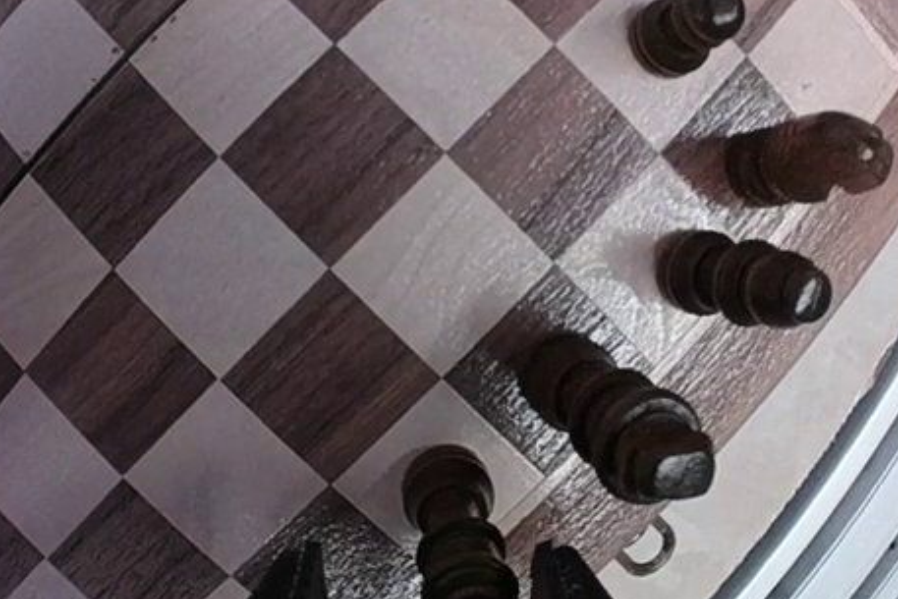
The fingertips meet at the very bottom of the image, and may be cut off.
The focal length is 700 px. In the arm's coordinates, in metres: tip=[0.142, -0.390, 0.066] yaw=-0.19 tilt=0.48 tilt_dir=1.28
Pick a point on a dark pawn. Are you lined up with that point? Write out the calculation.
Dark pawn: pixel (449, 493)
Where the gripper would land: (427, 578)
Gap right in the picture ≈ 0.005 m
Gap up in the picture ≈ 0.007 m
Picture right, in the arm's axes = (cos(yaw), sin(yaw)) = (cos(-0.19), sin(-0.19)) = (0.982, -0.189)
Picture up, in the arm's axes = (-sin(yaw), cos(yaw)) = (0.189, 0.982)
Move = gap right * picture right + gap up * picture up = 0.005 * (0.982, -0.189) + 0.007 * (0.189, 0.982) = (0.006, 0.006) m
New position = tip + move = (0.142, -0.390) + (0.006, 0.006) = (0.148, -0.384) m
Length of the move = sqrt(0.006^2 + 0.006^2) = 0.008 m
Lined up (within 0.02 m)? 0.008 < 0.02, so yes
